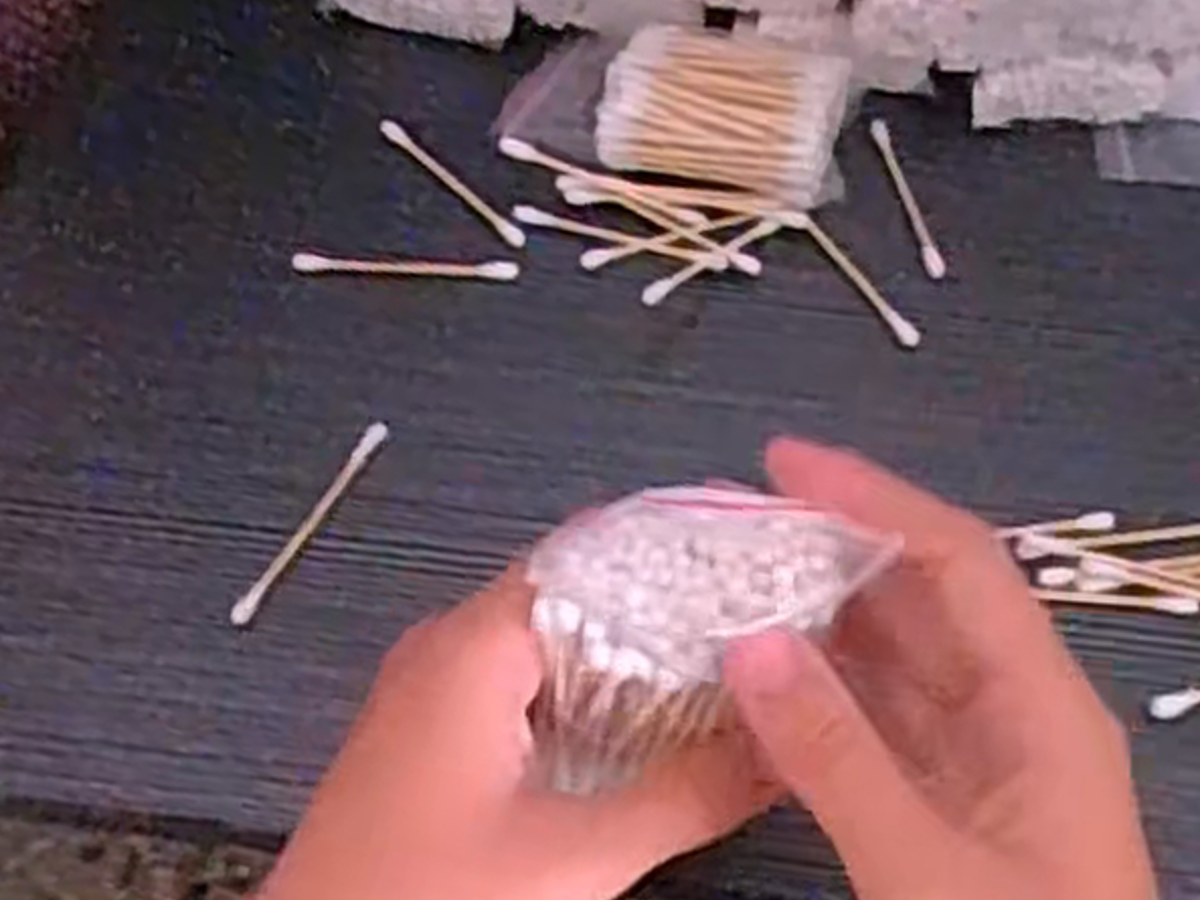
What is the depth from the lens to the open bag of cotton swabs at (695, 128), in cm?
52.8
